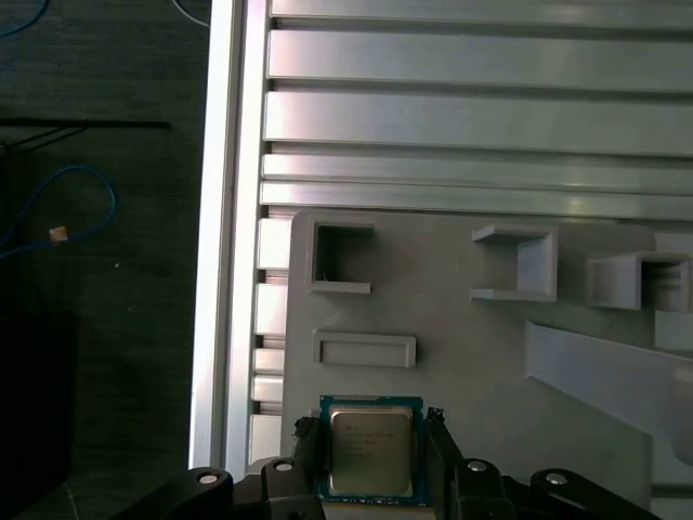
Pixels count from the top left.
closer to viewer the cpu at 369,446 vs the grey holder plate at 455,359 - the cpu
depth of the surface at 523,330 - 25.3 cm
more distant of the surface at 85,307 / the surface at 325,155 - the surface at 85,307
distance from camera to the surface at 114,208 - 113.9 cm
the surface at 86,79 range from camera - 115.4 cm
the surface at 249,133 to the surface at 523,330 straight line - 20.5 cm
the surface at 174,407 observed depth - 110.8 cm
